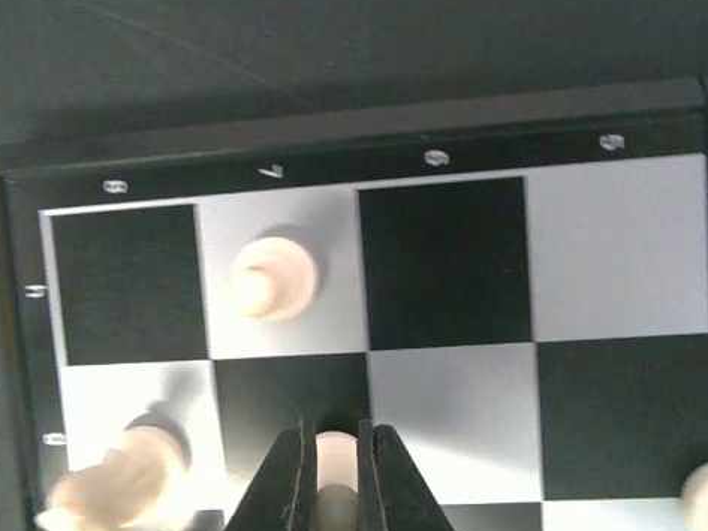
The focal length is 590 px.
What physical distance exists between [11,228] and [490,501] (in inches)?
4.37

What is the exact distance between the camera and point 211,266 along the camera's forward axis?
0.375ft

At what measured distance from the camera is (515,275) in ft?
0.366

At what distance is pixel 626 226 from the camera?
110 millimetres

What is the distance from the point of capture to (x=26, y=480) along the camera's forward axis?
0.122 meters

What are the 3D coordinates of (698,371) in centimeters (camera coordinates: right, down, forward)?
(6.3, 2.0, 11.1)

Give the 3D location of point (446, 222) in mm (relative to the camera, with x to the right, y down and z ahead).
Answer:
(17, -8, 111)

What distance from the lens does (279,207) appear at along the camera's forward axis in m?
0.112

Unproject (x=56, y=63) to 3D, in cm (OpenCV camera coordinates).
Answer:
(-6.8, -4.6, 12.7)

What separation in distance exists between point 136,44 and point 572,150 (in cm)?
9.4

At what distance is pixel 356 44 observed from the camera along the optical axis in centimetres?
12.3

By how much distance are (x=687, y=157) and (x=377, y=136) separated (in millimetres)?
56

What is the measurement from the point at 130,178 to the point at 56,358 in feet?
0.134

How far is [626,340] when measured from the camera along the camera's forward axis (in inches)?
4.39

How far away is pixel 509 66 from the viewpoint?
12.2cm

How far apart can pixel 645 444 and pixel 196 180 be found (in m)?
0.099

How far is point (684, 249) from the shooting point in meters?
0.109
